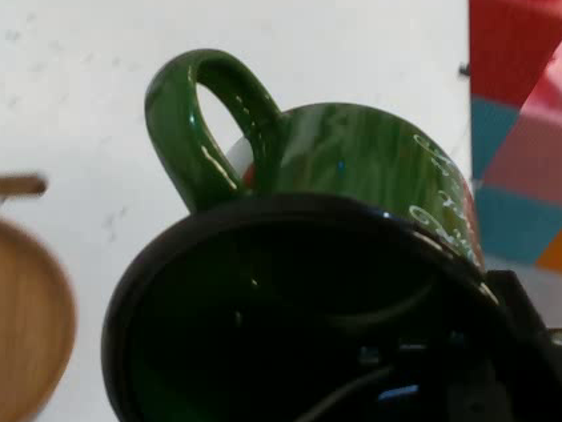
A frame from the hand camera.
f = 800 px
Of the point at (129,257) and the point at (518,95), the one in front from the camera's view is the point at (129,257).
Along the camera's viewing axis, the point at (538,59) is 95 cm out.
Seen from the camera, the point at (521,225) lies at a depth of 122 cm.
